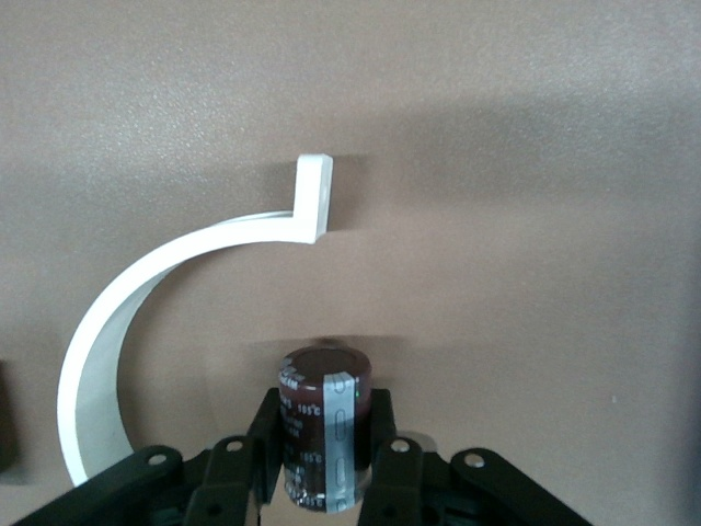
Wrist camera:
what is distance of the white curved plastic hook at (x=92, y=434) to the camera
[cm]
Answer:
15 centimeters.
